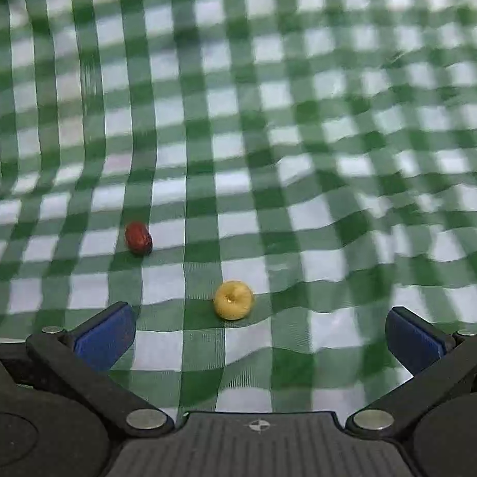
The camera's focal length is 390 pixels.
From the camera, which is not to the right of the other, the round yellow fruit at pixel (234,296) or the dark red fruit at pixel (139,242)?

The dark red fruit

A mislabeled point sits on the dark red fruit at pixel (139,242) although it was supposed to mark the round yellow fruit at pixel (234,296). Is the mistake an offset to the right or left?

Left

